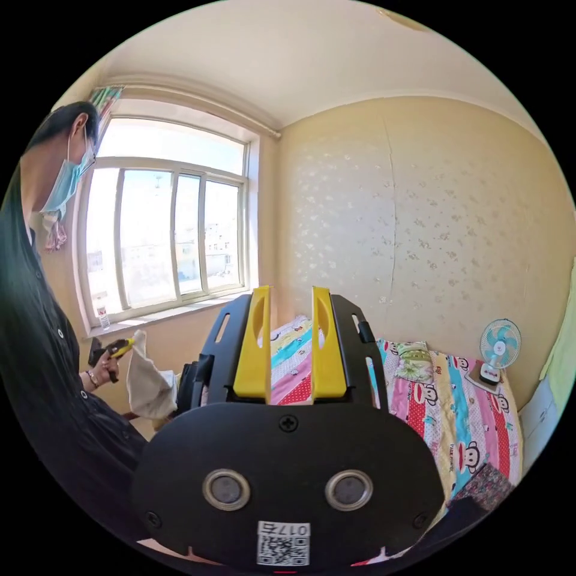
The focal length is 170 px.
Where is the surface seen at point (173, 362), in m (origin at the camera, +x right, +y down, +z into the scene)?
(-1.020, 0.615, 1.230)

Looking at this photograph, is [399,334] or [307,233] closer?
[399,334]

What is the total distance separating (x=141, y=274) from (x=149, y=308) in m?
0.32

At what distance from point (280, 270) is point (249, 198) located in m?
1.00

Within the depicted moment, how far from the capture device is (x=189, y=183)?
4.503 feet

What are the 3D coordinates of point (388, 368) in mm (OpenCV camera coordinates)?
(758, 558, 1036)

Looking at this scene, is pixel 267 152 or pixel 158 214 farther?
pixel 267 152

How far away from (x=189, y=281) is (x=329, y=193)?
1.73 meters

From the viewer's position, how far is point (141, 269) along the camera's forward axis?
116.4 centimetres

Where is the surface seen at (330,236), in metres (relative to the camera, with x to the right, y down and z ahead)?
(0.452, -0.597, 1.636)

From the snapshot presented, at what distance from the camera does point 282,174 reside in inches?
72.73

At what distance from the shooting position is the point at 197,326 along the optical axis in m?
1.39

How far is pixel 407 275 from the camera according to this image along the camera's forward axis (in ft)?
4.03

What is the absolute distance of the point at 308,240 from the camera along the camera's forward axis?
70.83 inches

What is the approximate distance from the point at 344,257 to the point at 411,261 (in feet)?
2.12

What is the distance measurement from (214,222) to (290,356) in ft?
5.29

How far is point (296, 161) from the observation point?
170.0 cm

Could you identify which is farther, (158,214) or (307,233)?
(307,233)

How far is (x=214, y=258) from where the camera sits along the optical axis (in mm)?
1765

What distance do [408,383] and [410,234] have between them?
1181mm

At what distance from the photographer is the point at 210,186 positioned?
5.117 ft
